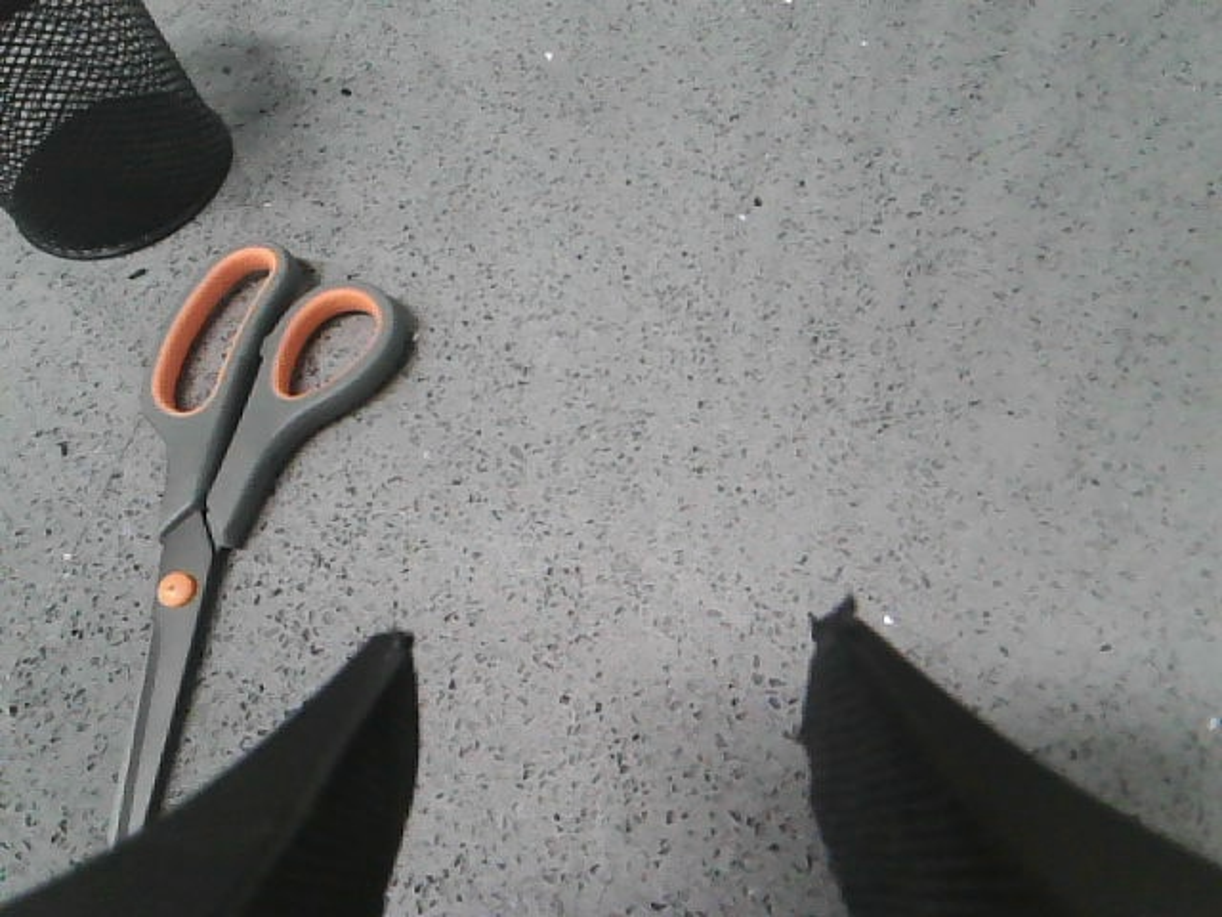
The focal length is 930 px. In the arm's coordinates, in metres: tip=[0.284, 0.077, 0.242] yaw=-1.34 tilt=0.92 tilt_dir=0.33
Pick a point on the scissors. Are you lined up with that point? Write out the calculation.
Scissors: at (231, 444)
Going straight down, the gripper lands at: (694, 849)
Error right in the image ~ -0.128 m
Error up in the image ~ 0.115 m
Image right, in the arm's axes = (cos(yaw), sin(yaw)) = (cos(-1.34), sin(-1.34)) = (0.229, -0.973)
Image up, in the arm's axes = (-sin(yaw), cos(yaw)) = (0.973, 0.229)
Move = error right * image right + error up * image up = -0.128 * (0.229, -0.973) + 0.115 * (0.973, 0.229) = (0.083, 0.151) m
Target = tip + move = (0.284, 0.077) + (0.083, 0.151) = (0.367, 0.228) m
Distance to move = sqrt(0.083**2 + 0.151**2) = 0.172 m
Lined up (within 0.02 m)? 0.172 >= 0.02, so no
